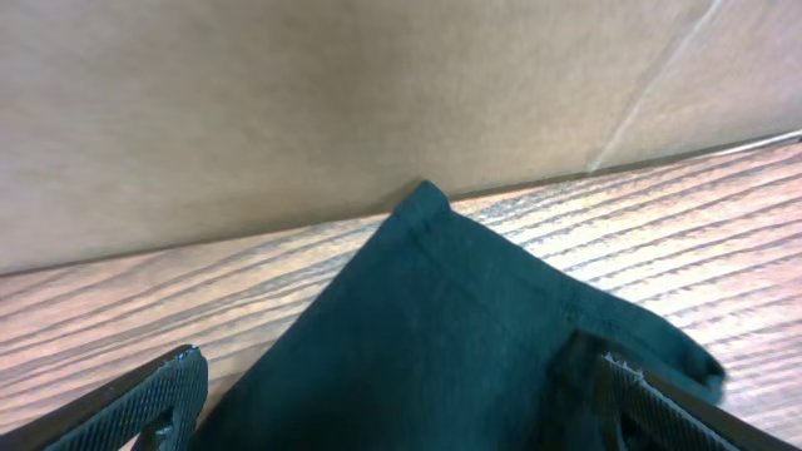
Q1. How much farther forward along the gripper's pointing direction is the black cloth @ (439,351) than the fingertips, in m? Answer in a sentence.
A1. For the fingertips to be even with the black cloth @ (439,351), the arm must advance 0.047 m.

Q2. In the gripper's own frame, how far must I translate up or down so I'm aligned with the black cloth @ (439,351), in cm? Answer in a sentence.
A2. The up/down offset of the black cloth @ (439,351) from the tool axis, in the gripper's own frame, is 3.8 cm down.

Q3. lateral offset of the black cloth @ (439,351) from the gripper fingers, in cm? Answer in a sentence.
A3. The side offset from the fingertips to the black cloth @ (439,351) works out to 1.5 cm right.

